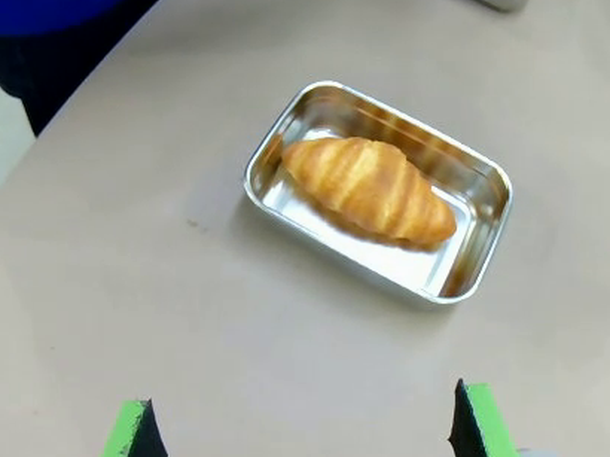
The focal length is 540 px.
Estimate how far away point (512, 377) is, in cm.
39.7
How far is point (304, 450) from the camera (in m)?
0.368
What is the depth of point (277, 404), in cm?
37.8
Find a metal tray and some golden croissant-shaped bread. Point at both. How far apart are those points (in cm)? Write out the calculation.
Metal tray: pixel (445, 276), depth ≈ 42.0 cm
Golden croissant-shaped bread: pixel (359, 179), depth ≈ 40.3 cm
Difference across the image ≈ 10.3 cm
Depth difference = 42.0 − 40.3 = 1.7 cm
Total distance = √(difference across the image² + depth difference²) = √(10.3² + 1.7²) = 10.4 cm
